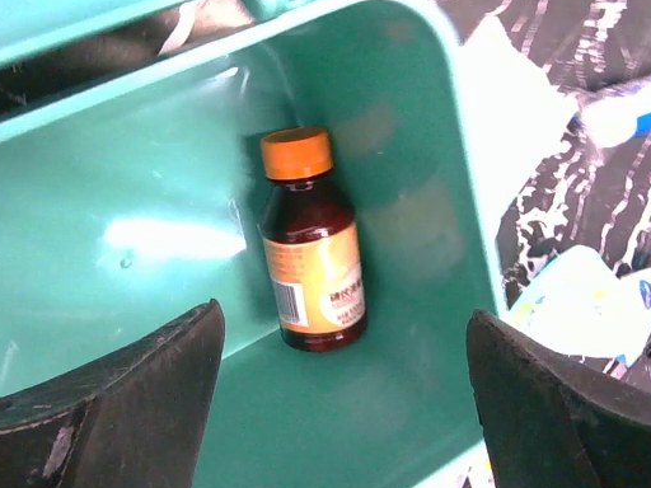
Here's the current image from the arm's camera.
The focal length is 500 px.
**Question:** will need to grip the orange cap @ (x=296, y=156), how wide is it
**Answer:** 0.029 m

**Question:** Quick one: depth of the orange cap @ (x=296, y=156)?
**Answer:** 0.205 m

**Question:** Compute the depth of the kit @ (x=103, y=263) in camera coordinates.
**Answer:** 0.220 m

